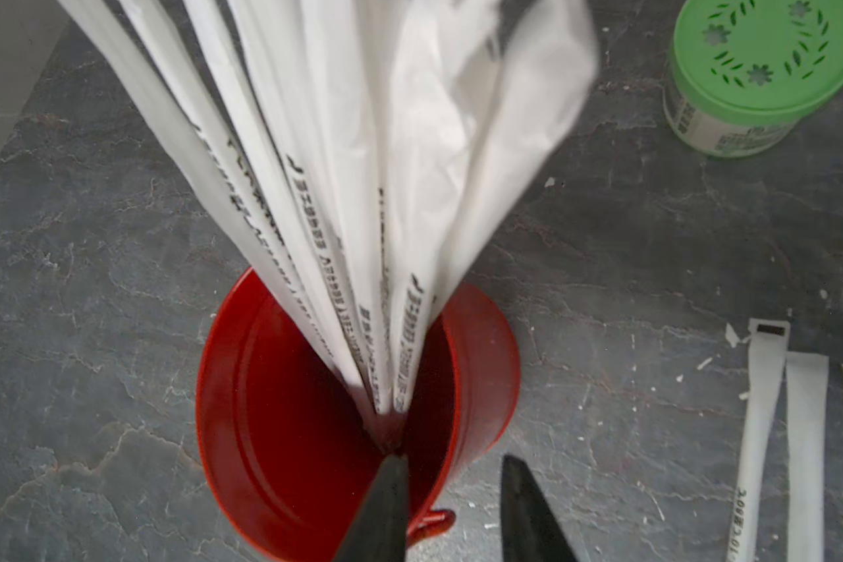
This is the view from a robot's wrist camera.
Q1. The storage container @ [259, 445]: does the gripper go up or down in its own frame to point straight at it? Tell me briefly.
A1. It's down in the gripper's frame.

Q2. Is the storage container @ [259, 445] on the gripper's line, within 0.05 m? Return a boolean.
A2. false

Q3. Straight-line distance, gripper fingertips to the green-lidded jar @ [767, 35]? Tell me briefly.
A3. The green-lidded jar @ [767, 35] sits 19.8 cm from the gripper's fingertips.

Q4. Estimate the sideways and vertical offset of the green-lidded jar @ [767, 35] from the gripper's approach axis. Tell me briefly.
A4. Move the gripper 12.6 cm right and 7.2 cm up.

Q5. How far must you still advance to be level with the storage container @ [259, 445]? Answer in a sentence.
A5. The forward distance from the fingertips along the gripper's pointing direction to the storage container @ [259, 445] is 4.6 cm.

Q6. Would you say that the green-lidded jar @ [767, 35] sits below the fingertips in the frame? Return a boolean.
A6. False.

